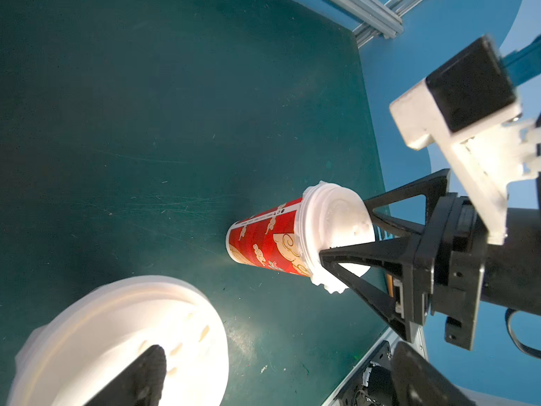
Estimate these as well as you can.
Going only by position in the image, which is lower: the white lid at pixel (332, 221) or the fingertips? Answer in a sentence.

In the image, the fingertips appear lower than the white lid at pixel (332, 221).

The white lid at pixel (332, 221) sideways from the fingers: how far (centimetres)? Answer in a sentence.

The off-center distance of the white lid at pixel (332, 221) from the gripper centerline is 4.6 cm right.

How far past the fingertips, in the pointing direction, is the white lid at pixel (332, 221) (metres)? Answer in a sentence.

Only counting the approach direction, the white lid at pixel (332, 221) is forward of the fingertip plane by 0.111 m.

